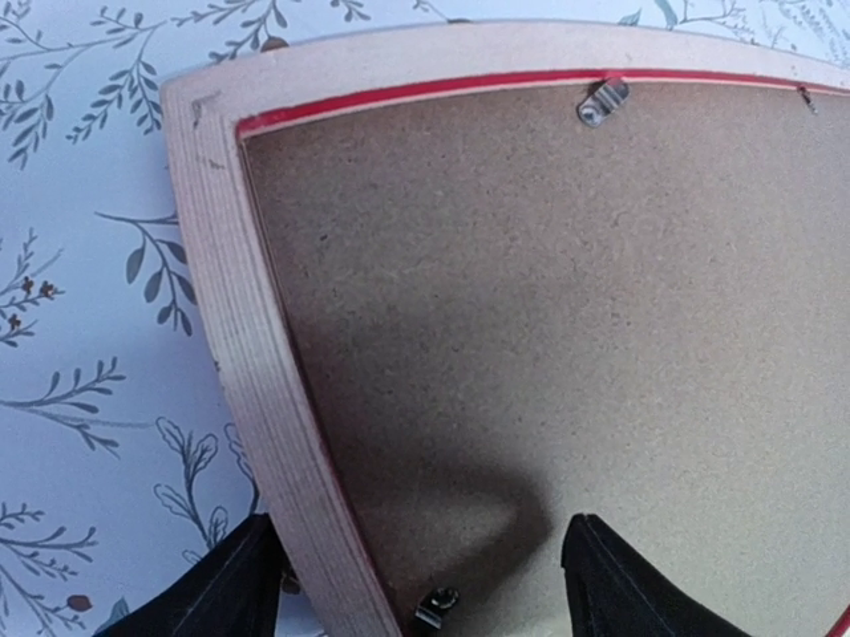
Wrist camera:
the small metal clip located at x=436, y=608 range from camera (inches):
3.6
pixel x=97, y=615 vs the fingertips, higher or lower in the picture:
lower
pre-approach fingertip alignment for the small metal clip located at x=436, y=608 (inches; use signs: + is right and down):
[0.1, 0.6]
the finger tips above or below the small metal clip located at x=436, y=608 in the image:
above
